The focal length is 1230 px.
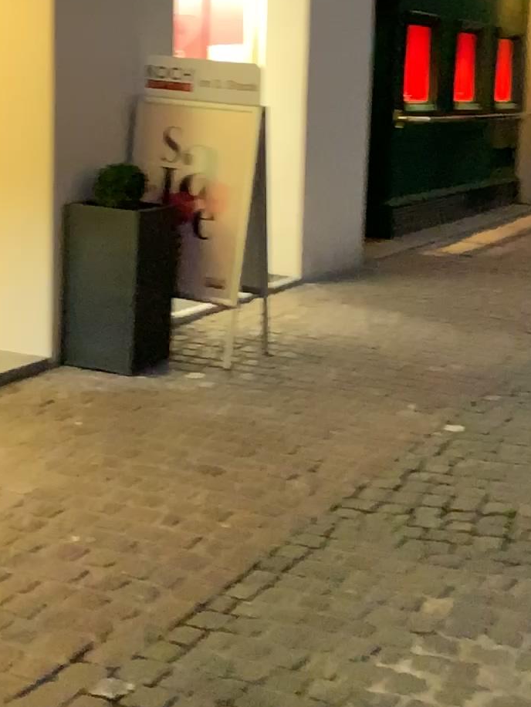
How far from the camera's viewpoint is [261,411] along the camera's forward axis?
472 centimetres

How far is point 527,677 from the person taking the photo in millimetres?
2726

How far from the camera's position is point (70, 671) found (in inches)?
111

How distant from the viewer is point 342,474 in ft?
13.4

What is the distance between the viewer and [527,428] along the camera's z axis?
455 centimetres

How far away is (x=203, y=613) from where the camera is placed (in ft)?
10.2

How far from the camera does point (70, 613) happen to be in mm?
3088

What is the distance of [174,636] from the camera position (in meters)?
2.98

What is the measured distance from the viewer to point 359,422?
4621 mm
